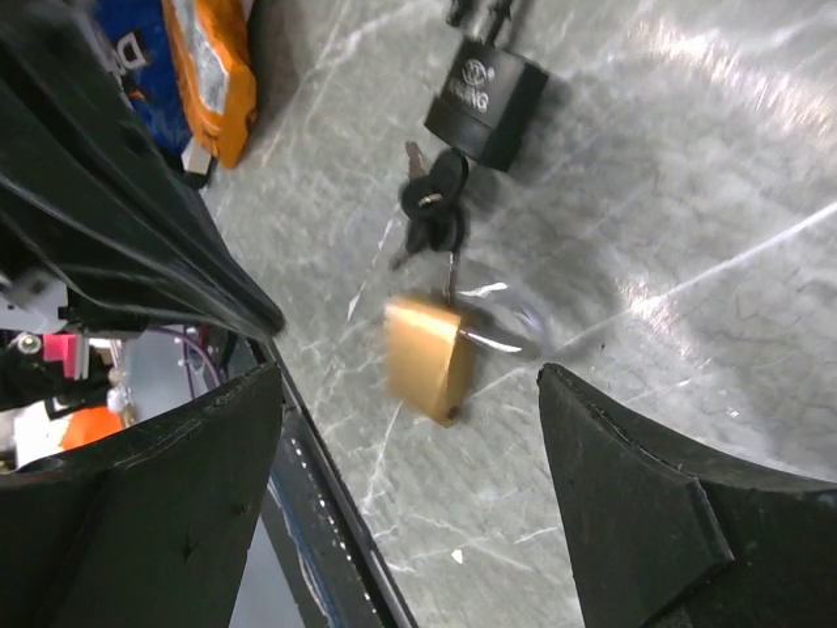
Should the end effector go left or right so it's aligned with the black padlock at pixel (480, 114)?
Right
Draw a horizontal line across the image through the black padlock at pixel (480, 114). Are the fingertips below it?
Yes
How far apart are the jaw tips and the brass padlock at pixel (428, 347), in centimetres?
About 13.1 cm
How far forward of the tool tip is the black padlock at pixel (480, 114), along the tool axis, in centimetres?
About 13.7 cm
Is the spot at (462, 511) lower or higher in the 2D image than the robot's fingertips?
Lower
